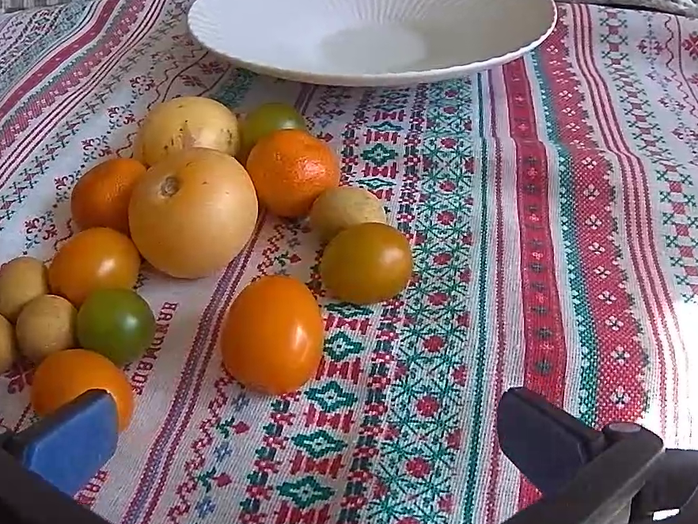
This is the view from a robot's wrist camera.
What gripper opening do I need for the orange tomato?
around 0.032 m

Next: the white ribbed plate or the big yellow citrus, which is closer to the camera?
the big yellow citrus

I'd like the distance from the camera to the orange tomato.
around 0.174 m

